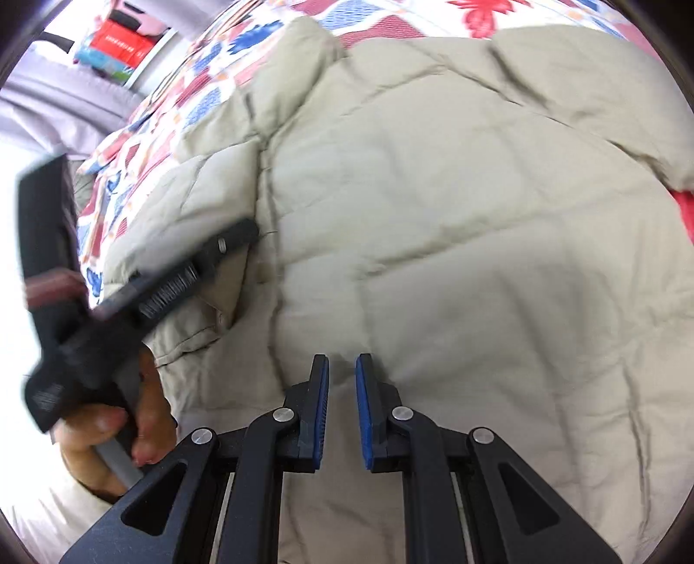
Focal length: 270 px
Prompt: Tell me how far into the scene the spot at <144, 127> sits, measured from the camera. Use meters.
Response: 0.462 m.

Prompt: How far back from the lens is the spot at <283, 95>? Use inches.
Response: 7.1 in.

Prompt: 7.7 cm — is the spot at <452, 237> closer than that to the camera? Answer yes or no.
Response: No.

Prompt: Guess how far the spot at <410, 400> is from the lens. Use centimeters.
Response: 10.7 cm.

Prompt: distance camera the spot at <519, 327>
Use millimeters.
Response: 92 mm.

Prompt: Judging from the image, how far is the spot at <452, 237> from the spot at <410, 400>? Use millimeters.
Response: 76 mm.

